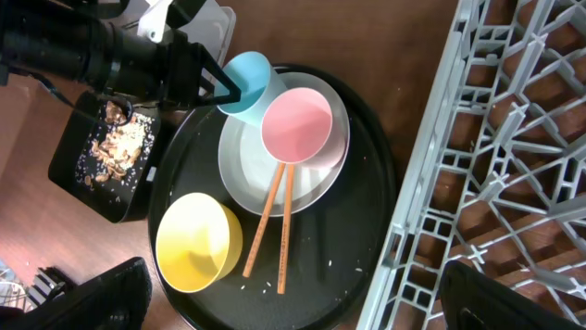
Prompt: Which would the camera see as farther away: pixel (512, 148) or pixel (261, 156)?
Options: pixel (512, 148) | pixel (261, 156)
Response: pixel (261, 156)

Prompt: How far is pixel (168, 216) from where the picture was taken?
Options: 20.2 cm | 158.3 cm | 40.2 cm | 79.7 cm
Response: 40.2 cm

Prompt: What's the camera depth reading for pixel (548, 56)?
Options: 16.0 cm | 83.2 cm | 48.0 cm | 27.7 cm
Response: 27.7 cm

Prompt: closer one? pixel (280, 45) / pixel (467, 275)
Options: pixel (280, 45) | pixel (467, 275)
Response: pixel (467, 275)

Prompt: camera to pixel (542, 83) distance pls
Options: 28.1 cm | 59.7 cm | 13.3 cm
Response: 28.1 cm

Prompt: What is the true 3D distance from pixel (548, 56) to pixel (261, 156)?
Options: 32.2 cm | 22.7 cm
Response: 32.2 cm

